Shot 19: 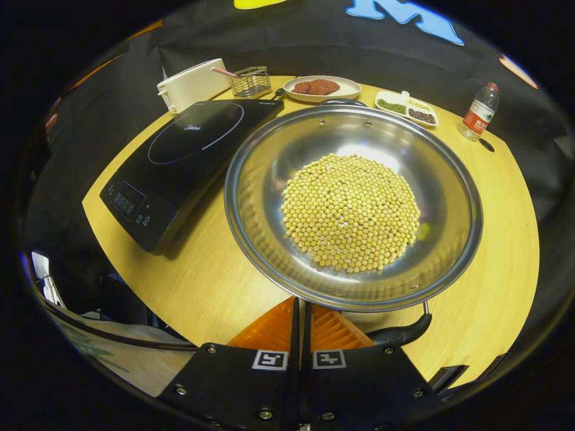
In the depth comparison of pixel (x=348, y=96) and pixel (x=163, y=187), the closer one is pixel (x=163, y=187).
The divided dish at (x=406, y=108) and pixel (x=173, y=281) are 613 millimetres apart.
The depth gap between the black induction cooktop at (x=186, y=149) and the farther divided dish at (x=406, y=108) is 73 millimetres.
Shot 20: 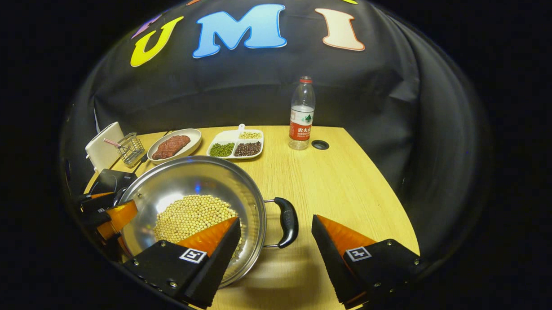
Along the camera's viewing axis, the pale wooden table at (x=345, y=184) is 289 millimetres out.
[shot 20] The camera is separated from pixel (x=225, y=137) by 442 millimetres.
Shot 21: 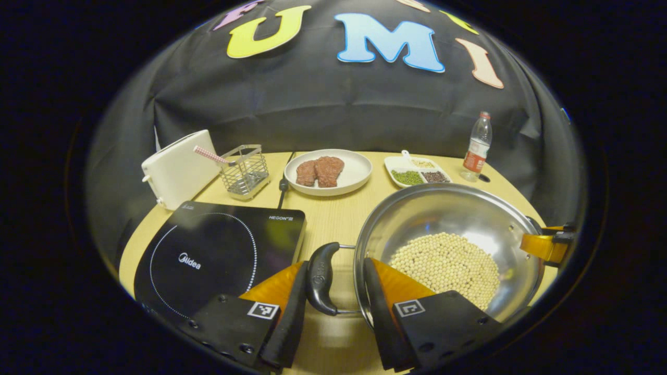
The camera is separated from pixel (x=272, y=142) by 562 millimetres.
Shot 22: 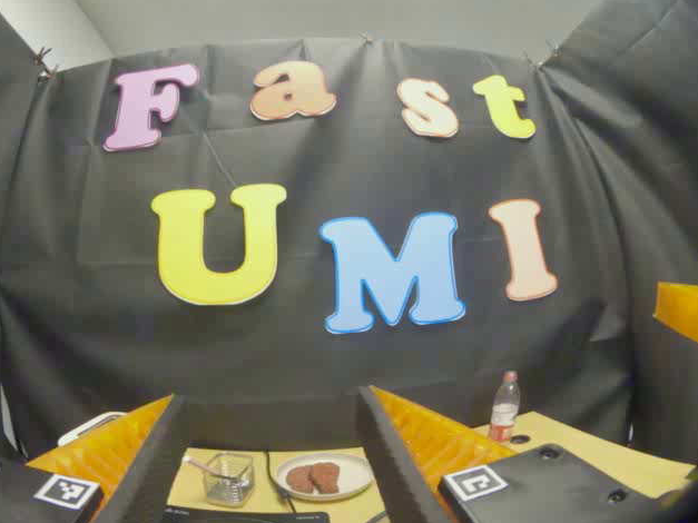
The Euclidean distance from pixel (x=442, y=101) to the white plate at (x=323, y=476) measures 1275 millimetres.
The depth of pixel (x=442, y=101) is 1083 millimetres.
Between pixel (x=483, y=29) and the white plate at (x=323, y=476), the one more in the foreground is the white plate at (x=323, y=476).
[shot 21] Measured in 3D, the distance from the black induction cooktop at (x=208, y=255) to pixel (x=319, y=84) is 557 millimetres.
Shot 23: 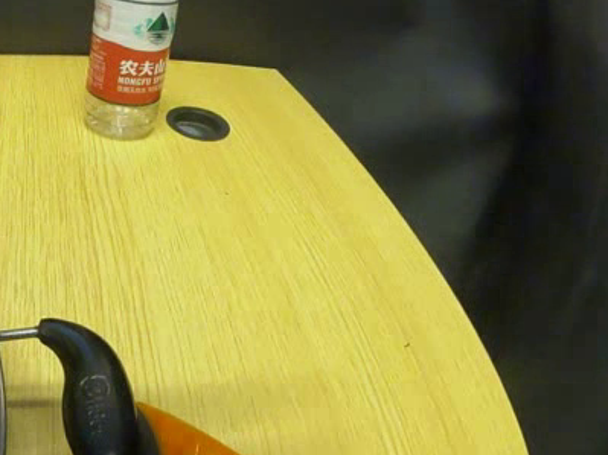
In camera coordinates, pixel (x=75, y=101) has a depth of 376 millimetres.
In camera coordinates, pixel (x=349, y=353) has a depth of 276 millimetres.
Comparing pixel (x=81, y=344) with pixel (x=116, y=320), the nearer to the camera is pixel (x=81, y=344).
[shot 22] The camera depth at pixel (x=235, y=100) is 968 millimetres.
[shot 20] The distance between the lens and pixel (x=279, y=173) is 323 millimetres.
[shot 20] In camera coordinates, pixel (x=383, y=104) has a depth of 434 millimetres.
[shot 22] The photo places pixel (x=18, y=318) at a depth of 676 millimetres.
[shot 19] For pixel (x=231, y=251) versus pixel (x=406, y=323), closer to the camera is pixel (x=406, y=323).
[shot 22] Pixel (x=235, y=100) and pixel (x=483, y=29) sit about 2382 millimetres from each other.
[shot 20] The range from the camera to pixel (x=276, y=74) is 423 millimetres.
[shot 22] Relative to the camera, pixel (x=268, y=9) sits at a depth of 1970 millimetres.
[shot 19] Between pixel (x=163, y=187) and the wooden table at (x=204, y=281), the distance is 156 millimetres.
